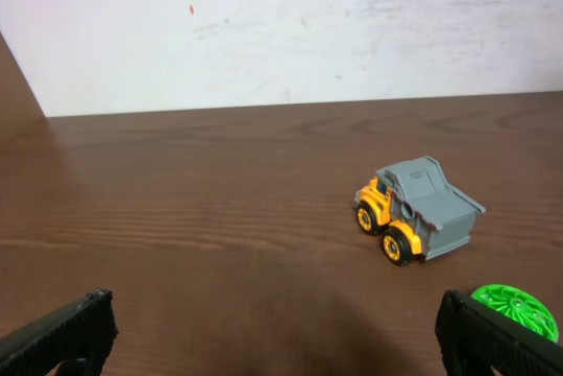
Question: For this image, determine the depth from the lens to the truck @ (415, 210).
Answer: 26.6 centimeters.

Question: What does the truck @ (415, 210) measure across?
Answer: 9.0 centimeters.

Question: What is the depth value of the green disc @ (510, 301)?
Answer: 23.3 centimeters.

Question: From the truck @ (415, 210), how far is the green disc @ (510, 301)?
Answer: 8.7 centimeters.

